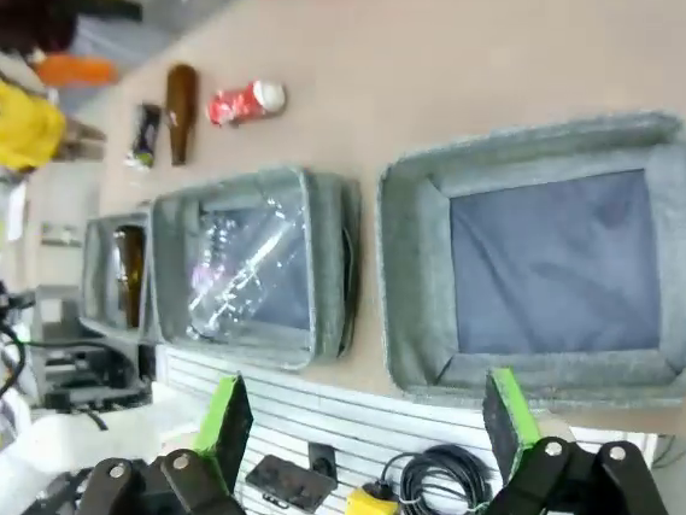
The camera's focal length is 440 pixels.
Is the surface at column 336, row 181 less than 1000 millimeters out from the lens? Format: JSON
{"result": true}
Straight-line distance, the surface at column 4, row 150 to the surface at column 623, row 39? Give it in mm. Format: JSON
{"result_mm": 2420}
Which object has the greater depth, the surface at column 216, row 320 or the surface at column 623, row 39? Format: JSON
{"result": "surface at column 216, row 320"}
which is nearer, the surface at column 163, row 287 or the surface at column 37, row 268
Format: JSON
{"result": "surface at column 163, row 287"}
